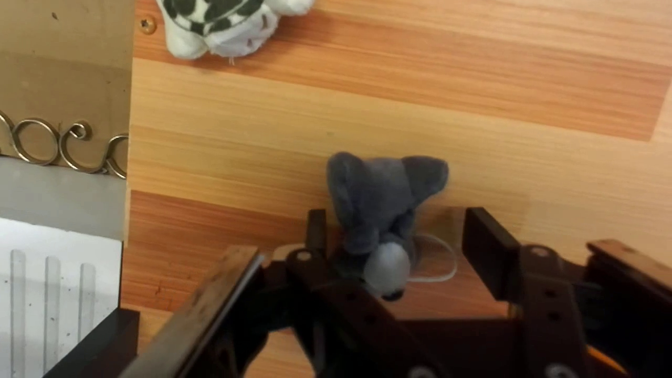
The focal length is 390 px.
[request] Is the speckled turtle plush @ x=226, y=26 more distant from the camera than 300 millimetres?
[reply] No
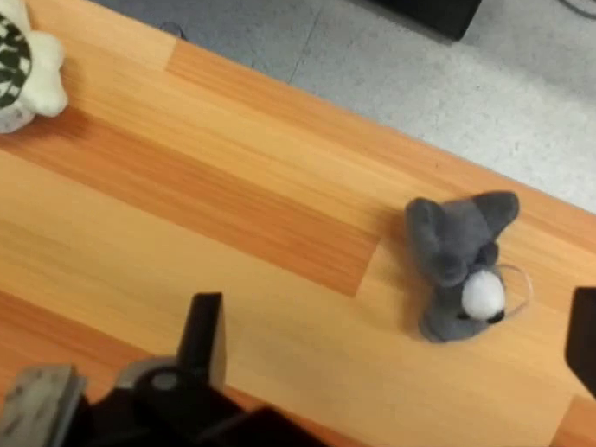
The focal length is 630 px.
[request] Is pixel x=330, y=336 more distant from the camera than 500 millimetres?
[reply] No
